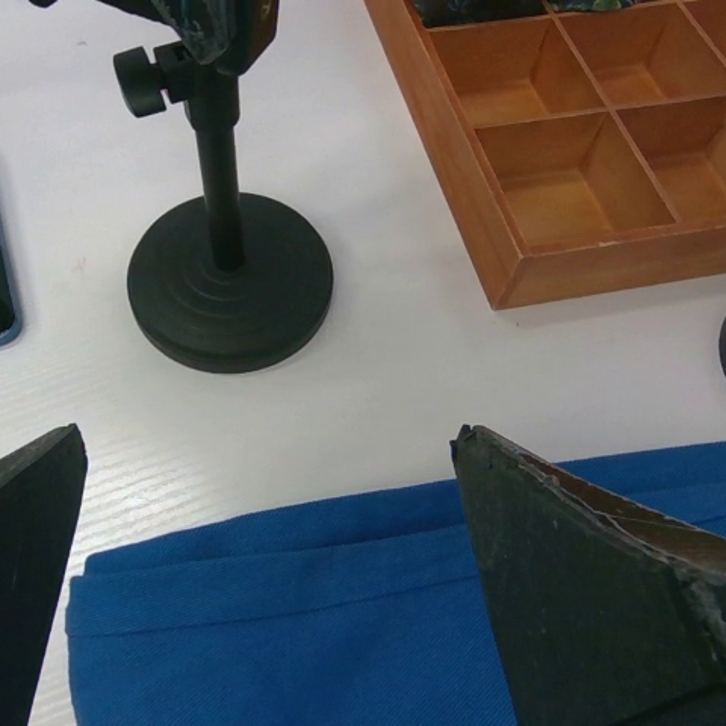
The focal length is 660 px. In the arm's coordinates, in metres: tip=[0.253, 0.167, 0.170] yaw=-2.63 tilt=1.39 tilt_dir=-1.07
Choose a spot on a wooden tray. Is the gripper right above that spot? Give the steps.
Wooden tray: at (625, 177)
Where the gripper would land: (264, 559)
Error right in the picture: about 0.200 m
Error up in the picture: about 0.208 m
Picture right, in the arm's axes = (cos(yaw), sin(yaw)) = (cos(-2.63), sin(-2.63)) = (-0.872, -0.490)
Picture up, in the arm's axes = (-sin(yaw), cos(yaw)) = (0.490, -0.872)
Move = error right * picture right + error up * picture up = 0.200 * (-0.872, -0.490) + 0.208 * (0.490, -0.872) = (-0.072, -0.279) m
Target = tip + move = (0.253, 0.167) + (-0.072, -0.279) = (0.181, -0.112) m
Length of the move = sqrt((-0.072)^2 + (-0.279)^2) = 0.288 m
Lined up (within 0.02 m)? 0.288 >= 0.02, so no
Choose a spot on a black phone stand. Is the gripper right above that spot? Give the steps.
Black phone stand: at (233, 265)
Where the gripper would land: (264, 559)
Error right in the picture: about -0.017 m
Error up in the picture: about 0.155 m
Picture right, in the arm's axes = (cos(yaw), sin(yaw)) = (cos(-2.63), sin(-2.63)) = (-0.872, -0.490)
Picture up, in the arm's axes = (-sin(yaw), cos(yaw)) = (0.490, -0.872)
Move = error right * picture right + error up * picture up = -0.017 * (-0.872, -0.490) + 0.155 * (0.490, -0.872) = (0.091, -0.127) m
Target = tip + move = (0.253, 0.167) + (0.091, -0.127) = (0.344, 0.040) m
Length of the move = sqrt(0.091^2 + (-0.127)^2) = 0.156 m
Lined up (within 0.02 m)? 0.156 >= 0.02, so no
